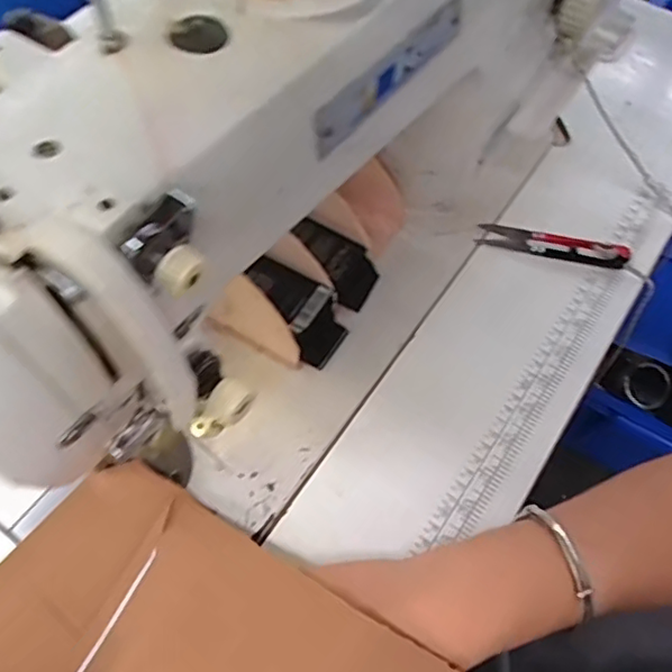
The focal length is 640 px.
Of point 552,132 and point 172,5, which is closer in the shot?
point 172,5

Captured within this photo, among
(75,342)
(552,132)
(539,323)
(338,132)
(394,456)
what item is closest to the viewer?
(75,342)

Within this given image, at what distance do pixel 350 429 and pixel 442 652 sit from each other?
5.30 inches

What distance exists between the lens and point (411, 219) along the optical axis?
46.9 cm

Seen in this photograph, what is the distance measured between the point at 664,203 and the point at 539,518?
27.6 cm

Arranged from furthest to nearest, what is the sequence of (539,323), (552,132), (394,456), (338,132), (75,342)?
(552,132)
(539,323)
(394,456)
(338,132)
(75,342)

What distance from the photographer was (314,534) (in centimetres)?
36.1

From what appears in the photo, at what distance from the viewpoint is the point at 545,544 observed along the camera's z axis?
323 millimetres

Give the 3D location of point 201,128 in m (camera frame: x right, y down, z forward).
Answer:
(-0.045, -0.070, 0.214)

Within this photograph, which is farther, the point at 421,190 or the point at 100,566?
the point at 421,190

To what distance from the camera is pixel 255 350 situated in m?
0.41

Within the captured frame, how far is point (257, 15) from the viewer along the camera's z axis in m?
0.23

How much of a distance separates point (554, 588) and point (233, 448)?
0.19 metres

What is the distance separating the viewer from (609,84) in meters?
0.57

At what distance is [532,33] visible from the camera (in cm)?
43.4

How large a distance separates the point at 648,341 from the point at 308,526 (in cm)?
49.5

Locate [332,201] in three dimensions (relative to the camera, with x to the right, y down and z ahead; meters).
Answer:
(-0.003, -0.087, 0.414)

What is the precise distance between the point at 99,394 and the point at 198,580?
0.483 ft

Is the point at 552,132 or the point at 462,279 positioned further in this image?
the point at 552,132

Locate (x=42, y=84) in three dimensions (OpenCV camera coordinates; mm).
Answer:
(-102, -87, 220)

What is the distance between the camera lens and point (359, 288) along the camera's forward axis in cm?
43.1

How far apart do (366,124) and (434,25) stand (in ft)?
0.18

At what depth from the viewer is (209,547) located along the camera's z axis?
33.7 centimetres
